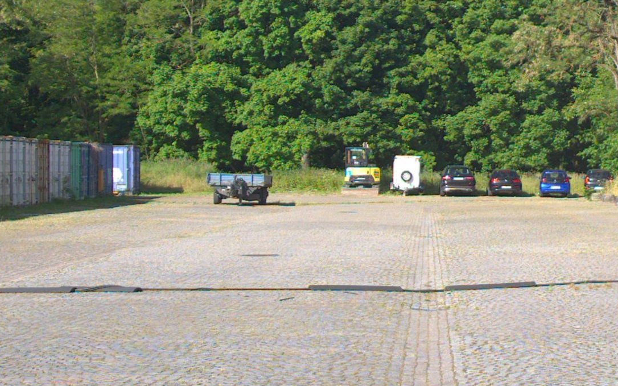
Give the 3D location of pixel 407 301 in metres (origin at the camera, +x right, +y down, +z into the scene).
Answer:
(1.21, 1.32, 23.92)

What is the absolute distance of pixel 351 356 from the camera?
1650cm

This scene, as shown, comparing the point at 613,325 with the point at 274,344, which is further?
the point at 613,325

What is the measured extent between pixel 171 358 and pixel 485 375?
2.69 metres

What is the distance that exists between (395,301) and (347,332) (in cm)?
477

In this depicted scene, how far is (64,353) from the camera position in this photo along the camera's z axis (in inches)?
652

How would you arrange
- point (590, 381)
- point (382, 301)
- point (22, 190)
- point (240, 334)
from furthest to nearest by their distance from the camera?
point (22, 190)
point (382, 301)
point (240, 334)
point (590, 381)

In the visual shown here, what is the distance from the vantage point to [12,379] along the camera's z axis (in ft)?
47.6

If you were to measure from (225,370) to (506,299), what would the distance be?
9.28m

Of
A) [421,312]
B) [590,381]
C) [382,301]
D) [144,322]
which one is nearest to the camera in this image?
[590,381]

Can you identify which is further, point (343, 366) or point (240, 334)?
point (240, 334)

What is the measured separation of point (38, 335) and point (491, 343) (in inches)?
168

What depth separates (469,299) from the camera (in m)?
24.5

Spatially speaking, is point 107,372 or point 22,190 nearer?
point 107,372

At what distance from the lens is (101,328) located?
1930 cm

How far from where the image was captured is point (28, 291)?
85.4 ft

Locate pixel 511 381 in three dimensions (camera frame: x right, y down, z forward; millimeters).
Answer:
(1506, 1390, 14443)

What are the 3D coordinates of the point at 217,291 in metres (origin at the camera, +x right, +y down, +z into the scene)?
(-1.18, 1.27, 25.33)

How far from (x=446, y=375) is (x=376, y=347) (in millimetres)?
2254

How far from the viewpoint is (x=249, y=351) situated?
16.8 metres

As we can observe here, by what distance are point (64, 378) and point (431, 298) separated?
1068 centimetres

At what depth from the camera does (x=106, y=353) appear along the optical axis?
16.5 m

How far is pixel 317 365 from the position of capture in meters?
15.7
